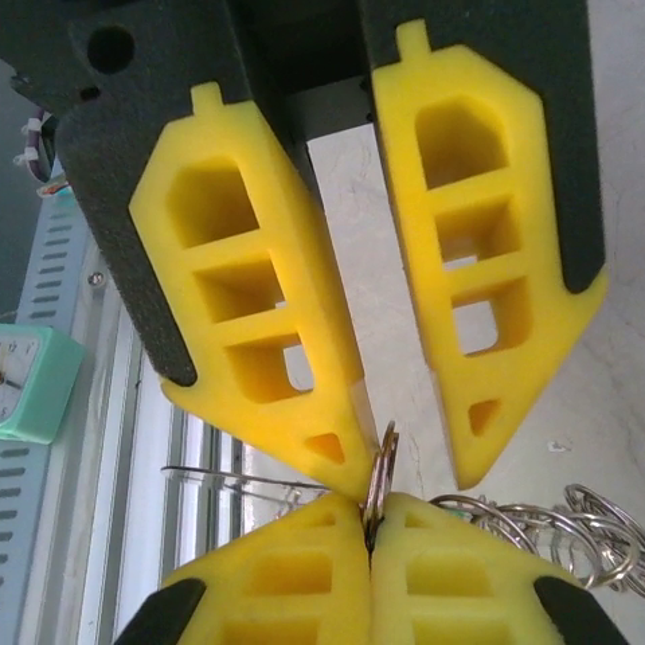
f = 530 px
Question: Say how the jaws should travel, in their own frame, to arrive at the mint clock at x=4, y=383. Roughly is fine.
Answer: 0.20 m left, then 0.08 m down, then 0.17 m forward

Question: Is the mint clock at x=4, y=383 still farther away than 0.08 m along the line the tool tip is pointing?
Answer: yep

